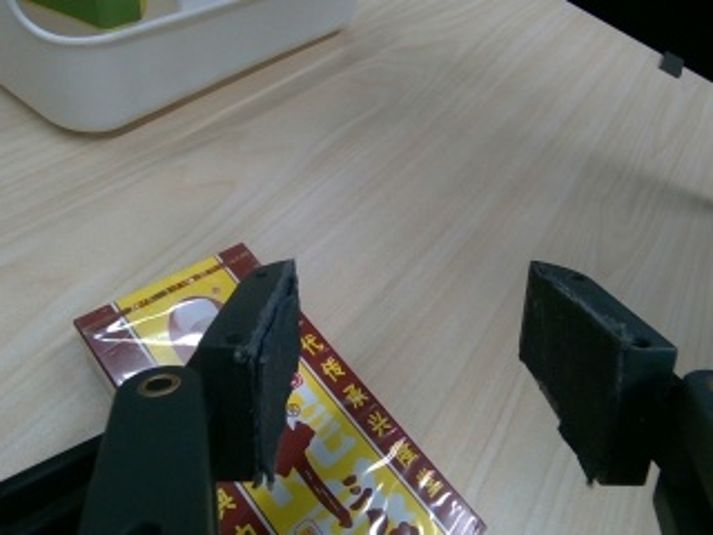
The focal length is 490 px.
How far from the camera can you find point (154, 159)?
0.721 feet

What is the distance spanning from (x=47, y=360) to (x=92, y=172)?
86 millimetres

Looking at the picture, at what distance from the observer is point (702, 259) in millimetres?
280

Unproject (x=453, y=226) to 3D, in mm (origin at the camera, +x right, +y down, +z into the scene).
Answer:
(49, -21, 244)

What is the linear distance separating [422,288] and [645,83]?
13.54 inches

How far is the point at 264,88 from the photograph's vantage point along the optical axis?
0.891 feet

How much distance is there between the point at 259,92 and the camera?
0.879 ft

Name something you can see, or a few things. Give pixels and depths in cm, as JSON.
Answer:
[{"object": "packet", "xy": [344, 446], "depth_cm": 14.0}]

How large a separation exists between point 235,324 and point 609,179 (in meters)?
0.300

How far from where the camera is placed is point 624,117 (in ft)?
1.199

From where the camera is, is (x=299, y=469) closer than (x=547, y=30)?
Yes

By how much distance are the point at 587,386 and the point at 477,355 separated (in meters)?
0.125

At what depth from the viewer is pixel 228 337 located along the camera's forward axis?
0.075m

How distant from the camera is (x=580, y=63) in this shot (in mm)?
403

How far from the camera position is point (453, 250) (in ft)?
0.767

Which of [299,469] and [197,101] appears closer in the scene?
[299,469]

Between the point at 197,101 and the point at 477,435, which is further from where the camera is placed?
the point at 197,101

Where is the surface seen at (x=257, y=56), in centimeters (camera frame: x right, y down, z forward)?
(-5.5, -11.7, 27.0)
